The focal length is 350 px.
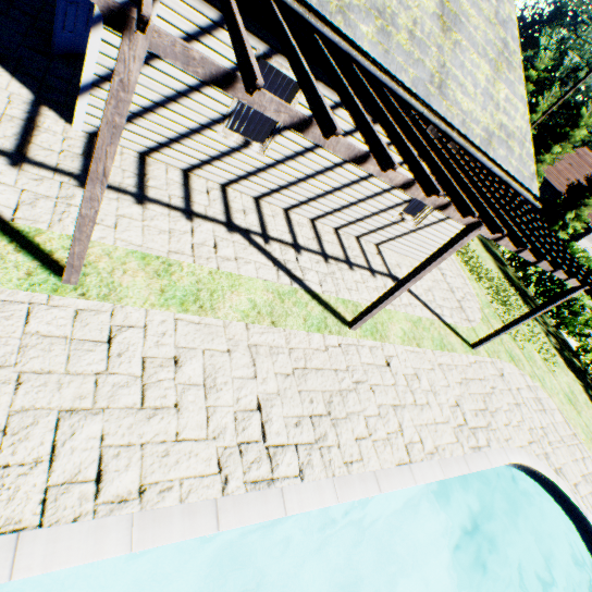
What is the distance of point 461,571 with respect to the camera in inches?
343

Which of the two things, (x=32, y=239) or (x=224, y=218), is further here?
(x=224, y=218)

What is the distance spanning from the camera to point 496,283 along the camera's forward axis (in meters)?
14.7

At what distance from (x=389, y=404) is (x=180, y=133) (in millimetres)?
6160

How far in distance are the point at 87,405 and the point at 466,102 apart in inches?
336

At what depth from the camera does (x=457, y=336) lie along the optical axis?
9600 mm

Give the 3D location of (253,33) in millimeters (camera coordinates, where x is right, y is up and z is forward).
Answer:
(-644, 3973, 5311)

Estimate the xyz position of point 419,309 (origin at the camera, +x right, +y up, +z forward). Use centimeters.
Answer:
(330, -37, 922)

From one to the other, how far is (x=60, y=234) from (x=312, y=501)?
4691 mm

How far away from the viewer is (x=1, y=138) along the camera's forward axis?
4941 mm

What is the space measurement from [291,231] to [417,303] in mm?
4077

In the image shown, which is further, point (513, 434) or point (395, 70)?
point (513, 434)

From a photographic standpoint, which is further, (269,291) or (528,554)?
(528,554)

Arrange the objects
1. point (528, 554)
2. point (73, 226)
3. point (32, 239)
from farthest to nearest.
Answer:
1. point (528, 554)
2. point (73, 226)
3. point (32, 239)

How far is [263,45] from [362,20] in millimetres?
1626

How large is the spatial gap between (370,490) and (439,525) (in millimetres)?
6085

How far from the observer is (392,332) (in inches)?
307

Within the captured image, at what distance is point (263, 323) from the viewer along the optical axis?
570cm

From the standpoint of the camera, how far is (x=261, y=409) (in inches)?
186

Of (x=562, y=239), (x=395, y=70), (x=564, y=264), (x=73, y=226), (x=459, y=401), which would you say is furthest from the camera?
(x=562, y=239)

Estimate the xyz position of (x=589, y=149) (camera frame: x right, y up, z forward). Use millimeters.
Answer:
(31804, 15829, 37204)

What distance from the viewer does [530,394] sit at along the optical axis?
1011cm

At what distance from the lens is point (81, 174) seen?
5.37 meters
